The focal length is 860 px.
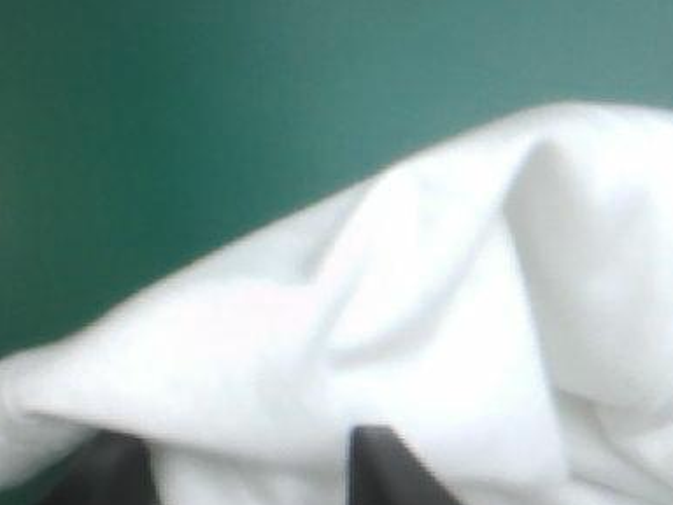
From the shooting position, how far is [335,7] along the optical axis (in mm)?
237

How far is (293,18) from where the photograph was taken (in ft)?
0.778

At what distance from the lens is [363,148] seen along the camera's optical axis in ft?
0.748

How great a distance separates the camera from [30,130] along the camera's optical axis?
239 mm

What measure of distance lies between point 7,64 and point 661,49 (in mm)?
175

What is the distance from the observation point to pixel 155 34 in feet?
0.790

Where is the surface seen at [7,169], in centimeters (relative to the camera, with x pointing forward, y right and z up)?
(23.8, -9.3, 2.4)

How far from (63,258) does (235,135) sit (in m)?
0.058

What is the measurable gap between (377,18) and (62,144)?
0.306 ft

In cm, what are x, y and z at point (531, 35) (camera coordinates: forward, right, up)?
(22.9, 4.9, 5.5)

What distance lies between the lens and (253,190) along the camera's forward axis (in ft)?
0.750

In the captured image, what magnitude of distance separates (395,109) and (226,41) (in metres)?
0.051

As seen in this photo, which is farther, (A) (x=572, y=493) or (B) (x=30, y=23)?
(B) (x=30, y=23)

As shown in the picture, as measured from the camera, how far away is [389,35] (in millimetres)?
233

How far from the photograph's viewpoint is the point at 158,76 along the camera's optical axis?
238 millimetres

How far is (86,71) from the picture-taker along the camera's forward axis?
24.1 centimetres

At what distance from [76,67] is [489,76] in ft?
0.374

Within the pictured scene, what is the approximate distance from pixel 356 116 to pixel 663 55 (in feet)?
0.247

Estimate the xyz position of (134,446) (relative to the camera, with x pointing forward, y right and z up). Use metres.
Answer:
(0.106, -0.025, -0.024)
